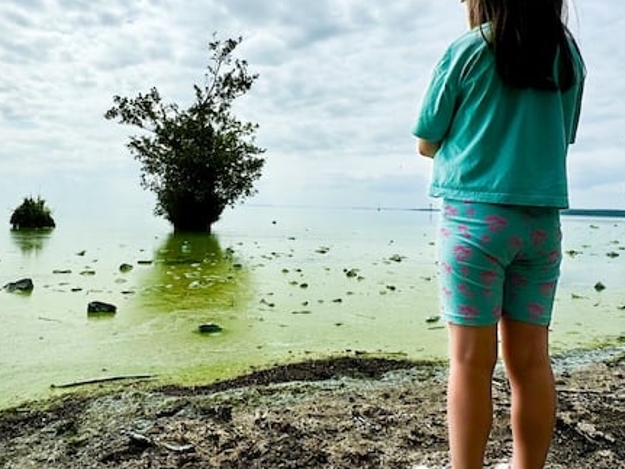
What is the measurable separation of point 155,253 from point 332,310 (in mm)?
6929

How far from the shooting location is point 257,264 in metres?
10.6

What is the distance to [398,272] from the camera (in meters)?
9.92

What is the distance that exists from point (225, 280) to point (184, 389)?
5057 millimetres

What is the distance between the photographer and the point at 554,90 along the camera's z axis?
5.95 feet

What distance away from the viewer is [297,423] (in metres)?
2.57

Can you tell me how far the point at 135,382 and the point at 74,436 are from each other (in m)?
1.06

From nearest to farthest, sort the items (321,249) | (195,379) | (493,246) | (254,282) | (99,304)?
(493,246) < (195,379) < (99,304) < (254,282) < (321,249)

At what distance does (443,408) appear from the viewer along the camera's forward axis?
2870 millimetres

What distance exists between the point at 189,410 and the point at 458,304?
1647mm

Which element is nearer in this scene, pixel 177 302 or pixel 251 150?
pixel 177 302

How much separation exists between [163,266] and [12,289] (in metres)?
3.23

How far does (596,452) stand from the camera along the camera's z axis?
7.91 ft

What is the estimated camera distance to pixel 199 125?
1976 cm

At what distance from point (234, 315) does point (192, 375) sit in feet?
6.78

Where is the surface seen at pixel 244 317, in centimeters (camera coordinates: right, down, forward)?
(-75, 88, 575)

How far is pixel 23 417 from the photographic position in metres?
2.74

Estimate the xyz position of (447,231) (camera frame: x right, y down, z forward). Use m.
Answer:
(0.45, -0.01, 1.84)

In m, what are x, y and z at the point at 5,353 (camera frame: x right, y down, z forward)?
(-2.47, 0.95, 4.20)

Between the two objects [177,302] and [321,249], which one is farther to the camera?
[321,249]

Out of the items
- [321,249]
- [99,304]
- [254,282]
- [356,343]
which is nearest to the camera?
[356,343]

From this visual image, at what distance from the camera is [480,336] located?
1.76m

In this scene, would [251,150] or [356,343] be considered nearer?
[356,343]
